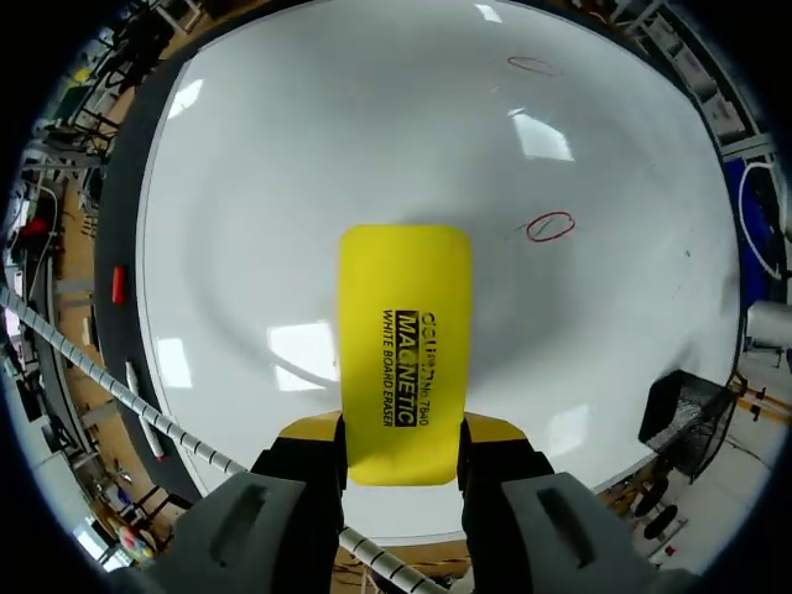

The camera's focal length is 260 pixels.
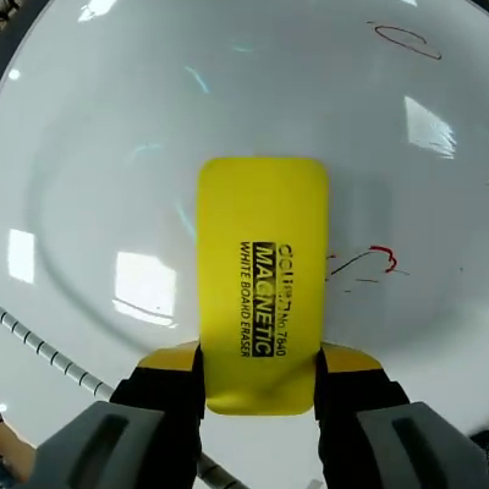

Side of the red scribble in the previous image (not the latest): right.
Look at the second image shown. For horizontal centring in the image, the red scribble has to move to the left.
